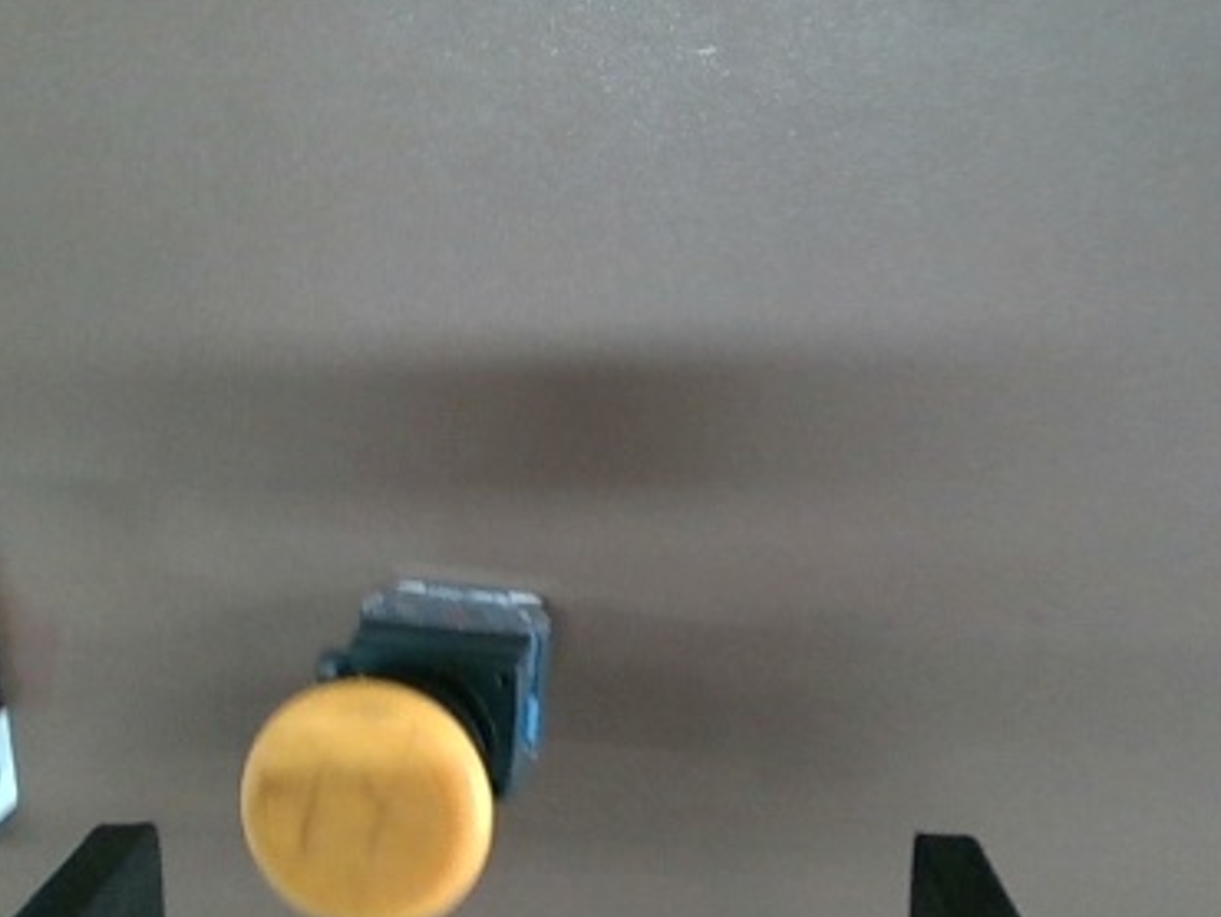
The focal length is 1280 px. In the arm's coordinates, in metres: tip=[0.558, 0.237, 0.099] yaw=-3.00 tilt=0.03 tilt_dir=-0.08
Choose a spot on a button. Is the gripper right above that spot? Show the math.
Button: pixel (367, 806)
Spot straight below the gripper: (591, 632)
Error right in the image ~ -0.030 m
Error up in the image ~ -0.003 m
Image right, in the arm's axes = (cos(yaw), sin(yaw)) = (cos(-3.00), sin(-3.00)) = (-0.990, -0.141)
Image up, in the arm's axes = (-sin(yaw), cos(yaw)) = (0.141, -0.990)
Move = error right * image right + error up * image up = -0.030 * (-0.990, -0.141) + (-0.003) * (0.141, -0.990) = (0.029, 0.007) m
Goal = tip + move = (0.558, 0.237) + (0.029, 0.007) = (0.587, 0.244) m
Distance to move = sqrt(0.029**2 + 0.007**2) = 0.030 m
Lined up (within 0.02 m)? 0.030 >= 0.02, so no
